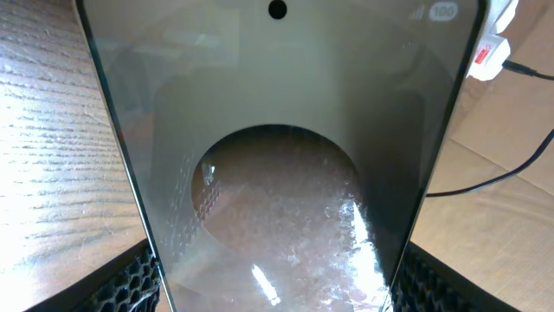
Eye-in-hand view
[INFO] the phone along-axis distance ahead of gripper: 0.005 metres.
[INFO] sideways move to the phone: 0.001 metres to the right.
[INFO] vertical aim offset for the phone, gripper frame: 0.052 metres up.
